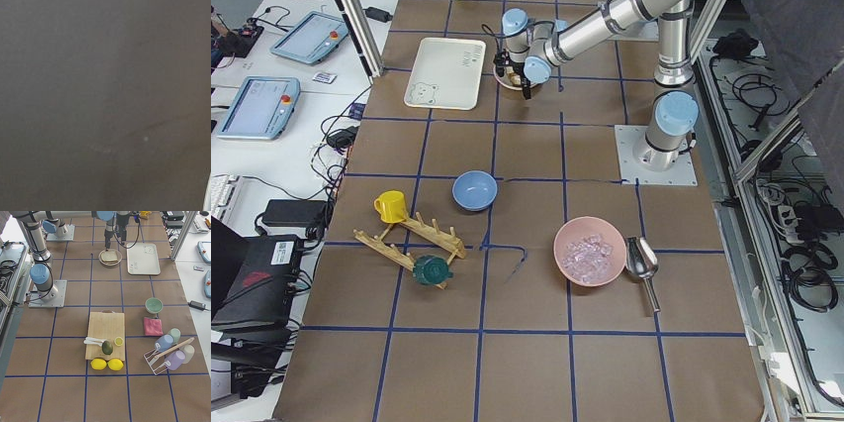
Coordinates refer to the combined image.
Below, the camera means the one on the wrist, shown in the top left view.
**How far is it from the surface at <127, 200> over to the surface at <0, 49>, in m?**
0.069 meters

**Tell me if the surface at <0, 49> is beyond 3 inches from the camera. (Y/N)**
Y

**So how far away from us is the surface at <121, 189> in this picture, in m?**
0.162 meters

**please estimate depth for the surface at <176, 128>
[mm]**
157 millimeters

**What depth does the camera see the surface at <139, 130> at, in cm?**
15.6 centimeters

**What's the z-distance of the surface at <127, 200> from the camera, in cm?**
16.3 centimeters

